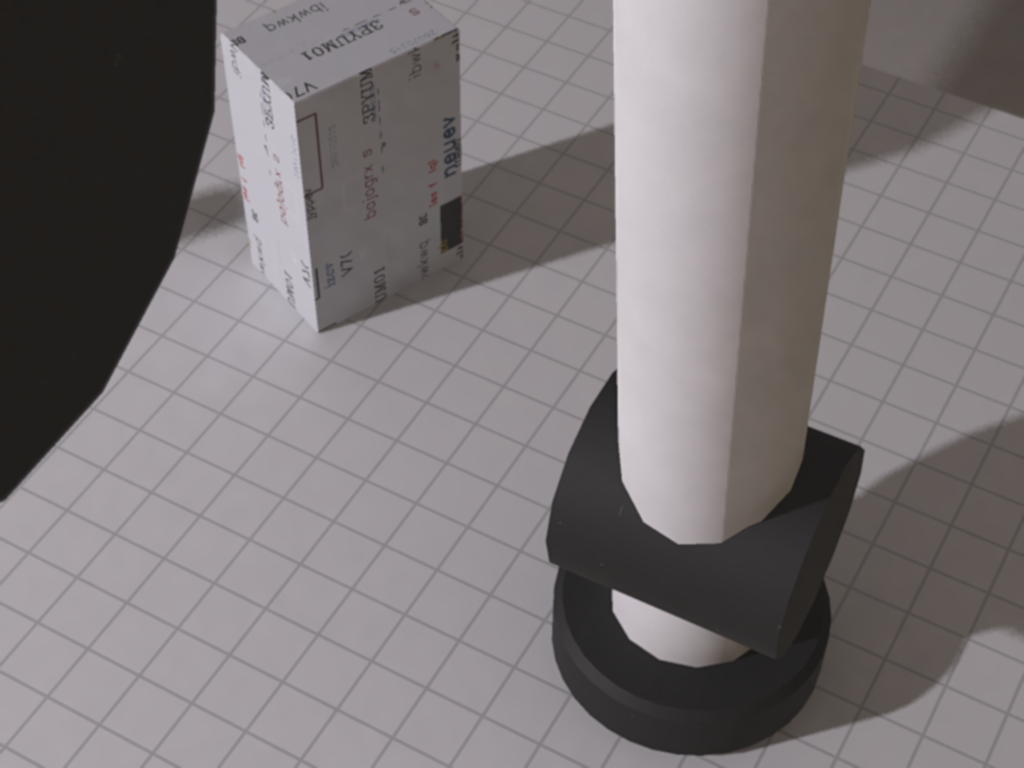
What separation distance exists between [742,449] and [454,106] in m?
0.325

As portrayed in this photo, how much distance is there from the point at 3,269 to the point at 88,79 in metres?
0.025

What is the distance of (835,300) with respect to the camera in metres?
0.969

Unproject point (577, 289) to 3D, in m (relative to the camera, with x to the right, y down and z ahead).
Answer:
(0.036, -0.051, 0.973)

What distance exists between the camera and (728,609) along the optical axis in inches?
27.94

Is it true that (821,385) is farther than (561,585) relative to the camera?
Yes

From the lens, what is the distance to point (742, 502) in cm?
67.9

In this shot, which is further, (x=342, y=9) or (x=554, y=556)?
(x=342, y=9)

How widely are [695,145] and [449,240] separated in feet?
1.525

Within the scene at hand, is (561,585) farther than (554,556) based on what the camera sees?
Yes

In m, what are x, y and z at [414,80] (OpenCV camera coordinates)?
(-0.047, -0.148, 0.873)

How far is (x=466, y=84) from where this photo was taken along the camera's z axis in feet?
3.565

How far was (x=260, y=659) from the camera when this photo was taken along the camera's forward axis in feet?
2.679

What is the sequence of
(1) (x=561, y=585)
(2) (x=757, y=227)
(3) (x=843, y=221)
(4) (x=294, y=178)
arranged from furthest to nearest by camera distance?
(3) (x=843, y=221)
(4) (x=294, y=178)
(1) (x=561, y=585)
(2) (x=757, y=227)

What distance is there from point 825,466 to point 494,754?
0.201 m

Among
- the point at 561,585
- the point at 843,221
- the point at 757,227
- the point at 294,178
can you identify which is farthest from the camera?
the point at 843,221

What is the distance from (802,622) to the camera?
0.764 metres

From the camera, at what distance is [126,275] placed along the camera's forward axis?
23.9 cm

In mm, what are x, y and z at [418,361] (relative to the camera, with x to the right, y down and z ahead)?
(-49, -12, 938)

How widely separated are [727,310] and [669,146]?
7.4cm

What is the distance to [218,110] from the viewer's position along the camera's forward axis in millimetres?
1069

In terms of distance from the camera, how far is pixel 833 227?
1.898 ft

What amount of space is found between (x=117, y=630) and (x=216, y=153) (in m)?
0.329
